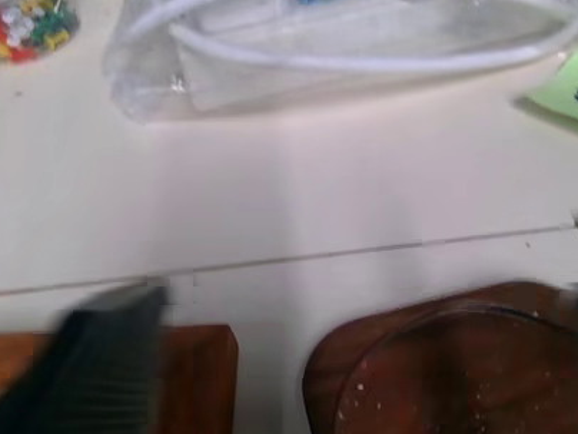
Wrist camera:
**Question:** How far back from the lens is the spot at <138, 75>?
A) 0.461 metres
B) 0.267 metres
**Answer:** B

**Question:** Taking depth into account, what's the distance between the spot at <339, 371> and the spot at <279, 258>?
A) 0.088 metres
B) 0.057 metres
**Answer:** B

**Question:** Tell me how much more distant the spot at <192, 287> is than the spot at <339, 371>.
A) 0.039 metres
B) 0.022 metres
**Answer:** A

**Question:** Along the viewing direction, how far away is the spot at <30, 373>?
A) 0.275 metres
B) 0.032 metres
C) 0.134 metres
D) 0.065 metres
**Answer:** D

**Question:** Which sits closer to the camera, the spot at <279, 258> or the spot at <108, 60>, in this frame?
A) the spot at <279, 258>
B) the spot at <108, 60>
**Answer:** A

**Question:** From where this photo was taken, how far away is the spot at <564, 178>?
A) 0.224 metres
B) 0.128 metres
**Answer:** A

